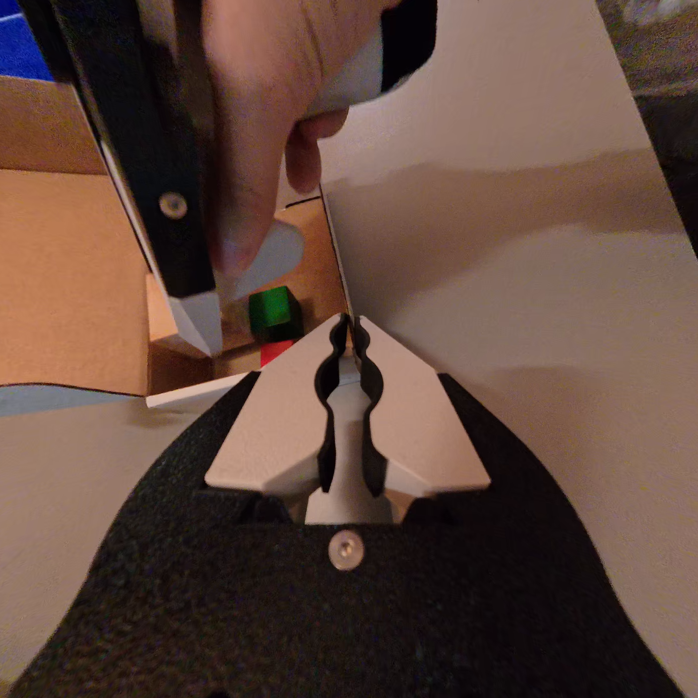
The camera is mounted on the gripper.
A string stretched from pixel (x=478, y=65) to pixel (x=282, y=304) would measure 25.9 cm.
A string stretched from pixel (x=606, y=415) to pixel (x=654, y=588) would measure 7.2 cm.
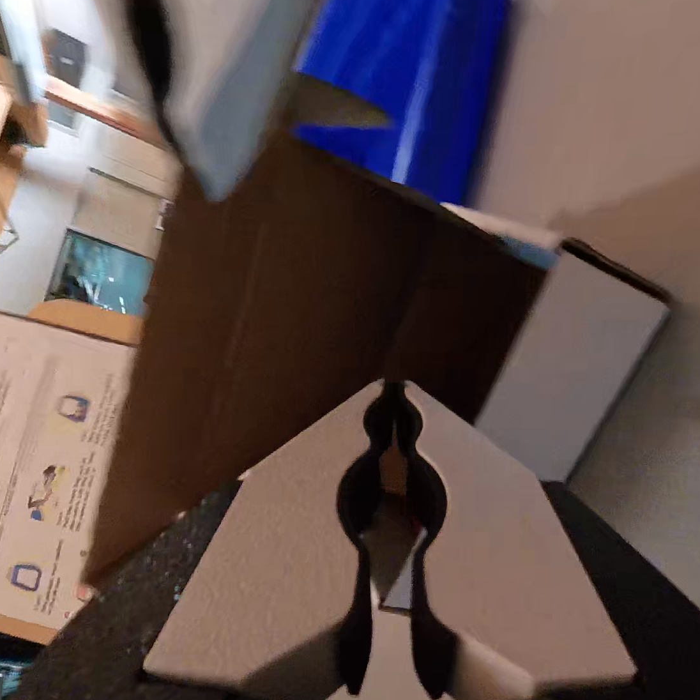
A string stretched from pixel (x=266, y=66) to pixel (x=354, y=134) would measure 47.4 cm.
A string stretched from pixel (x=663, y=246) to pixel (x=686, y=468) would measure 8.7 cm.
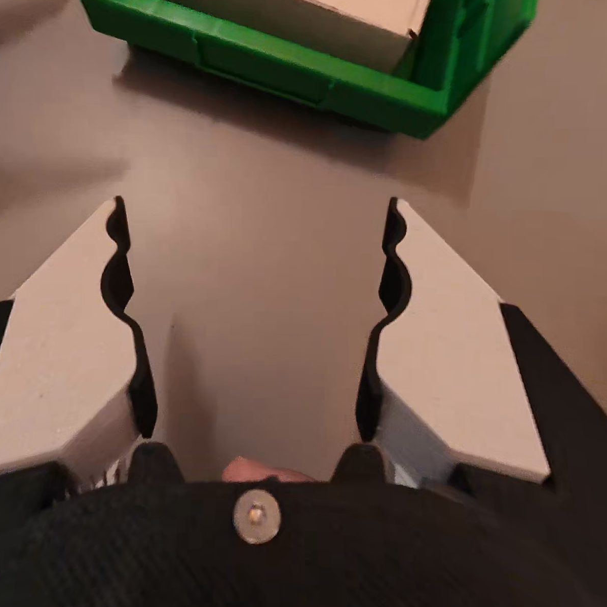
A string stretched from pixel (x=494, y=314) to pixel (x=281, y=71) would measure 17.3 cm.
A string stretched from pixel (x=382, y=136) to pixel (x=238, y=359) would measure 16.7 cm.
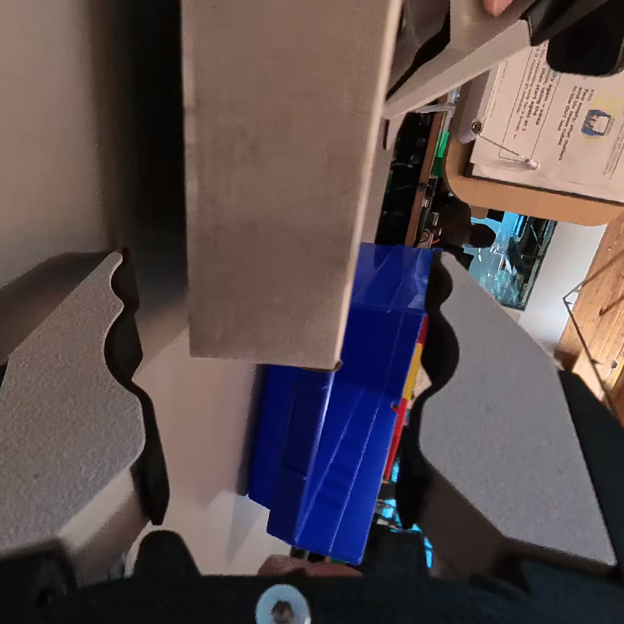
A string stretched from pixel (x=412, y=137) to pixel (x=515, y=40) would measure 168.8 cm.
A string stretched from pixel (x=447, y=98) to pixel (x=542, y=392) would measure 142.4 cm.
